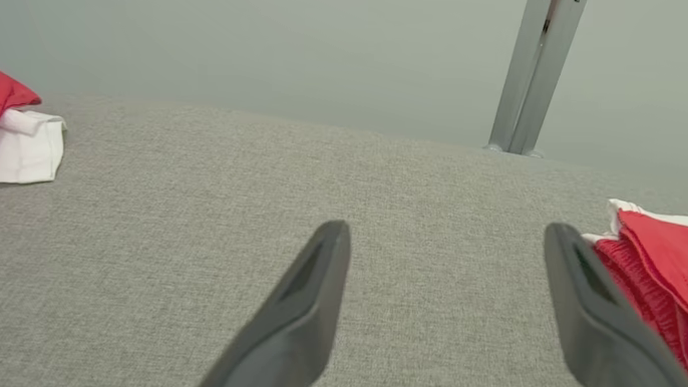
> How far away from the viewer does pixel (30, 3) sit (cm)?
roughly 73.4 cm
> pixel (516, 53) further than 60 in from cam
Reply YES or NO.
NO
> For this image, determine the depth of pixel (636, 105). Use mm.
roughly 677 mm
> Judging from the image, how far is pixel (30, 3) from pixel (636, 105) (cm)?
roughly 86.4 cm
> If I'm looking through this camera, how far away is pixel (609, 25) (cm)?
roughly 62.8 cm
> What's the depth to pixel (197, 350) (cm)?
roughly 22.6 cm
